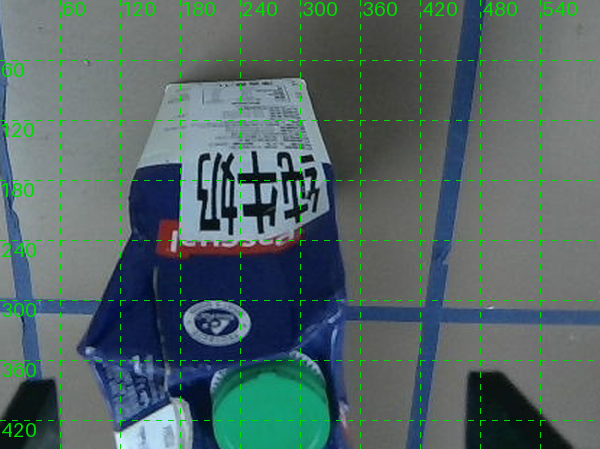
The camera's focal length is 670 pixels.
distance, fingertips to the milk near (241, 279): 39 mm
